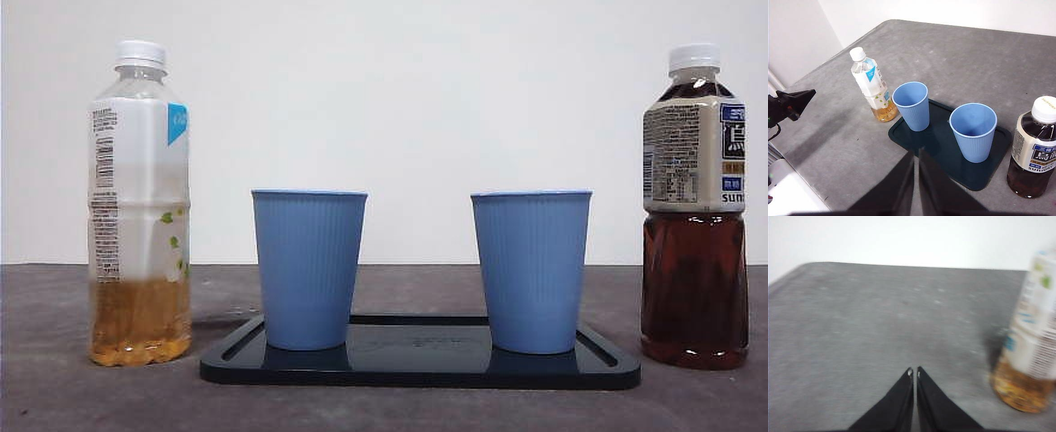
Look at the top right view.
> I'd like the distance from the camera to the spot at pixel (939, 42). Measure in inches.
30.9 inches
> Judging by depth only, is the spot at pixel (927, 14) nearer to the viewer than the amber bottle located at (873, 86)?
No
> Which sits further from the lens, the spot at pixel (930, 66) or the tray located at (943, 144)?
The spot at pixel (930, 66)
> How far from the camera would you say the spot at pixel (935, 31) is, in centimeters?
85.6 centimeters
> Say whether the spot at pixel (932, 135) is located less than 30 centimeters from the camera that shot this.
No
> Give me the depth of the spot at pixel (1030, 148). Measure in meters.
0.263 meters
